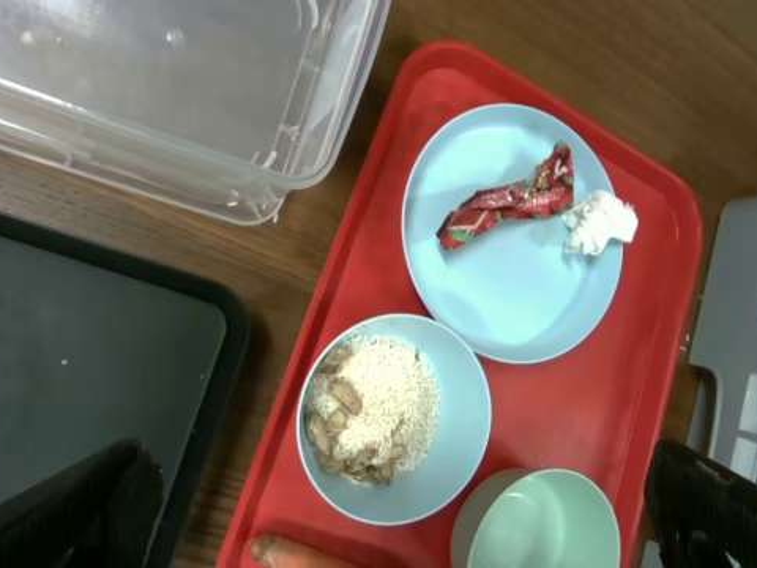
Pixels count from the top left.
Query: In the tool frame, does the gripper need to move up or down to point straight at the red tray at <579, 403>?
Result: down
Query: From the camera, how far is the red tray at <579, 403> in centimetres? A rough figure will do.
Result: 40 cm
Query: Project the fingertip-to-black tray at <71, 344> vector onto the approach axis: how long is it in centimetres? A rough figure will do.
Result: 16 cm
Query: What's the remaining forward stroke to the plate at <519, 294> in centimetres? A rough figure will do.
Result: 27 cm
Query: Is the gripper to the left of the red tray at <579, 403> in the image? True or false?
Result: true
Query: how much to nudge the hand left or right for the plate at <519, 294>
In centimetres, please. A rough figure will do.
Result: 9 cm right
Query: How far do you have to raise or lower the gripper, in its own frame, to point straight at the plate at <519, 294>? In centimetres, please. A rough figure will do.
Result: 10 cm down
